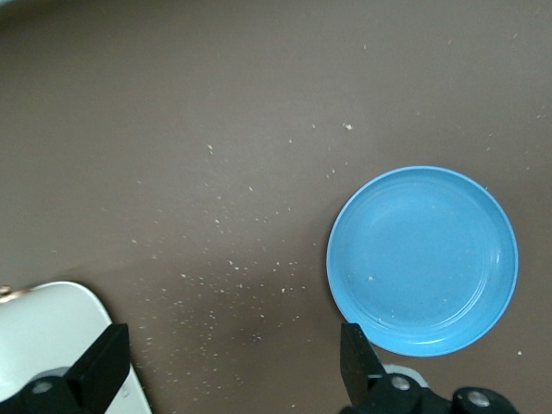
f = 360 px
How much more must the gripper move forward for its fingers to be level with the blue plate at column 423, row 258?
22 cm or so.
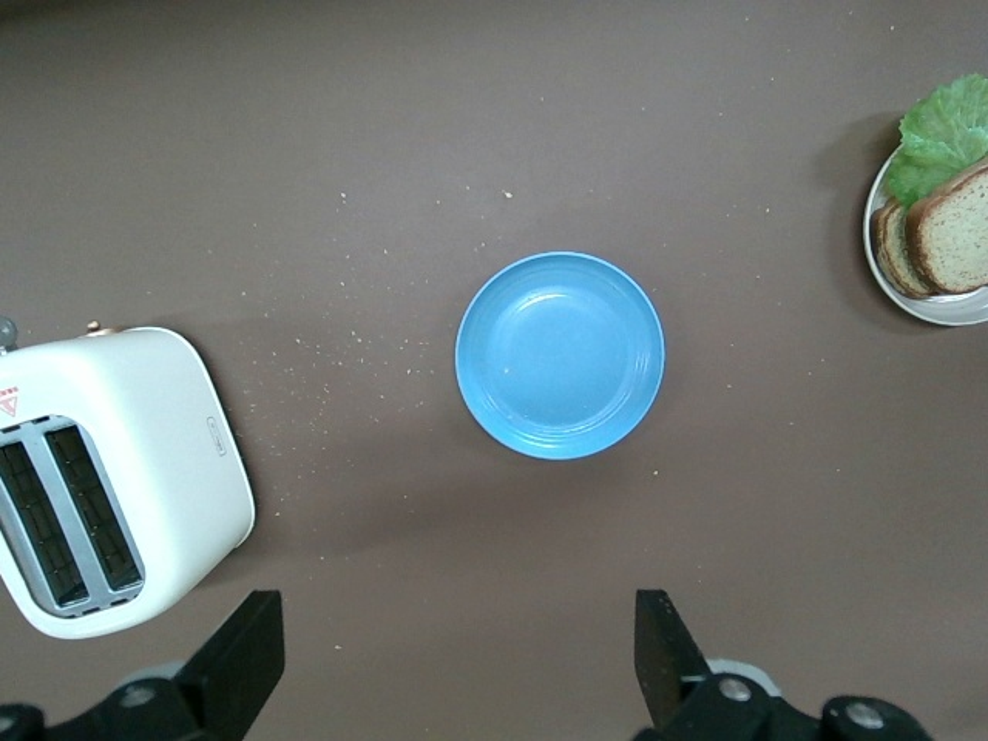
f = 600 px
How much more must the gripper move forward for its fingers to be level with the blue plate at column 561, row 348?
42 cm or so.
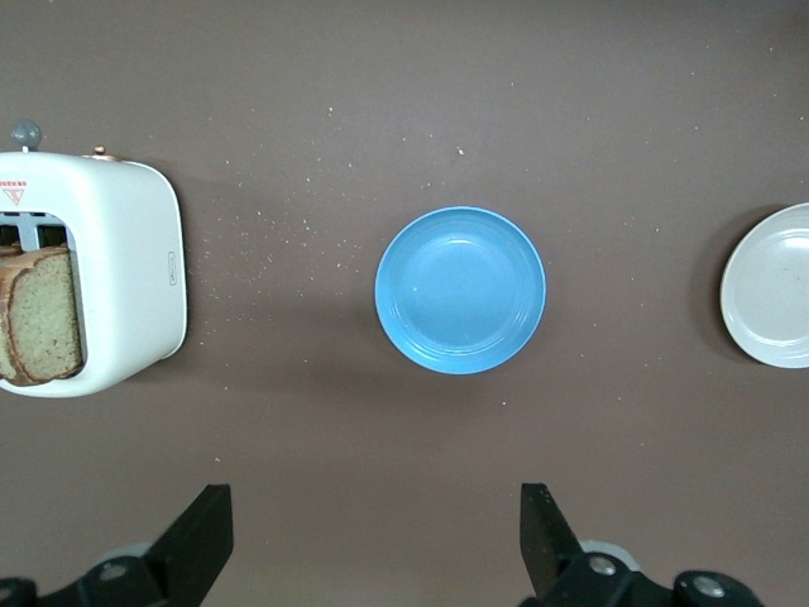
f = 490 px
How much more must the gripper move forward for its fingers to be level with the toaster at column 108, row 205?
28 cm or so.
